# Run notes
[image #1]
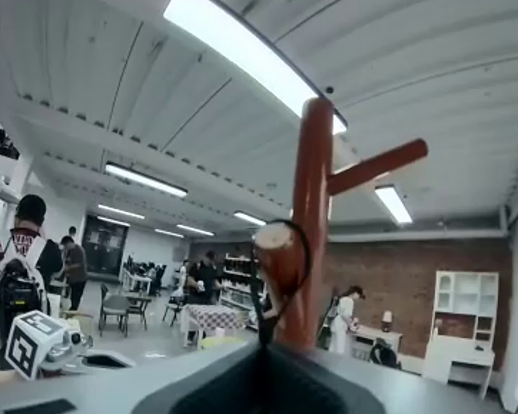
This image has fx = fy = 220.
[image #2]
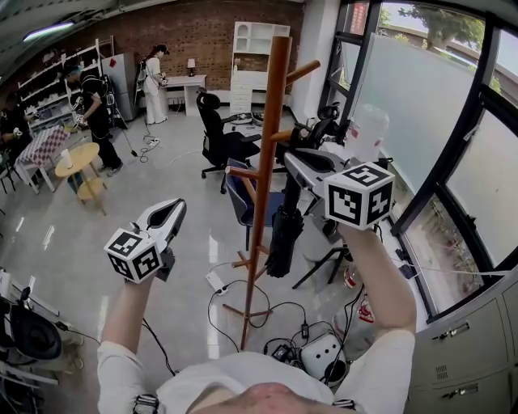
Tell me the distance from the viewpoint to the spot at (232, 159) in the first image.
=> approximately 2.89 m
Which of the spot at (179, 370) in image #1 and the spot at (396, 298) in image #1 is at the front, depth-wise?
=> the spot at (179, 370) in image #1
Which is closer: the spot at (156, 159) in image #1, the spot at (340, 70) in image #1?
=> the spot at (340, 70) in image #1
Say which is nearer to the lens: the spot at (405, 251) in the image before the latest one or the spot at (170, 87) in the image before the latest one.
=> the spot at (170, 87) in the image before the latest one
